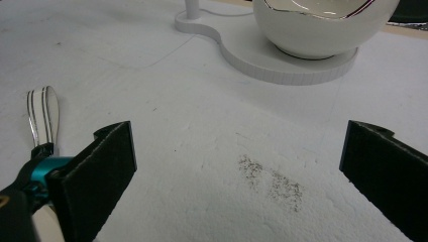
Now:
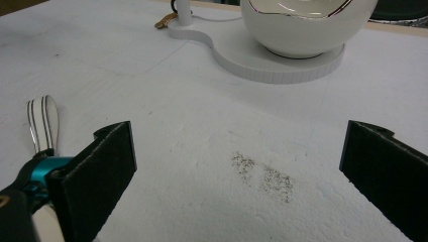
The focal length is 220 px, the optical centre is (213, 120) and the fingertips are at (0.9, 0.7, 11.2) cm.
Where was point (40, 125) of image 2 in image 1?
[40, 117]
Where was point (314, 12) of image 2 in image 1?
[329, 12]
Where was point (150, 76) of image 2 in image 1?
[156, 70]
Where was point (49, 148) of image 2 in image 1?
[49, 142]
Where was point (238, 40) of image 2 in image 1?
[248, 37]
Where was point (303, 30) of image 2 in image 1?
[318, 31]
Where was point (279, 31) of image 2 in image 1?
[292, 30]
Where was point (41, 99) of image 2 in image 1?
[42, 90]
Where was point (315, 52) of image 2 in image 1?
[327, 54]
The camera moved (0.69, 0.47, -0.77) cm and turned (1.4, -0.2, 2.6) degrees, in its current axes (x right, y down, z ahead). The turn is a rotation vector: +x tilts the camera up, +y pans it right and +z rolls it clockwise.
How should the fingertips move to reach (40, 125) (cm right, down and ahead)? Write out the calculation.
Same point in image 1: (40, 117)
Lens distortion: small
Without the rotation = (40, 117) rotated by (-1.4, 0.2, -2.6) degrees = (41, 130)
Parallax in y = 130 - 125 = 5 px, too small to triangulate
Depth by eye ~ 19.9 cm
Right of the camera ~ -15.8 cm
Down from the camera ~ 0.4 cm
From the fingertips = (right, down, depth) - fingertips = (-15.8, 0.4, 19.9) - (0.9, 0.7, 11.2) = (-16.7, -0.3, 8.7) cm
Between the fingers? no
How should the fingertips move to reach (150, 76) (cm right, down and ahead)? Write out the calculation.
Same point in image 1: (156, 70)
Lens distortion: small
Without the rotation = (156, 70) rotated by (-1.4, 0.2, -2.6) degrees = (155, 78)
Parallax in x = 155 - 150 = 5 px, too small to triangulate
Depth by eye ~ 27.1 cm
Right of the camera = (x - centre x) * depth / focal length = (150 - 213) * 27.1 / 220 = -7.8 cm
Down from the camera = (y - centre y) * depth / focal length = (76 - 120) * 27.1 / 220 = -5.4 cm
From the fingertips = (right, down, depth) - fingertips = (-7.8, -5.4, 27.1) - (0.9, 0.7, 11.2) = (-8.7, -6.1, 15.9) cm
Between the fingers? no
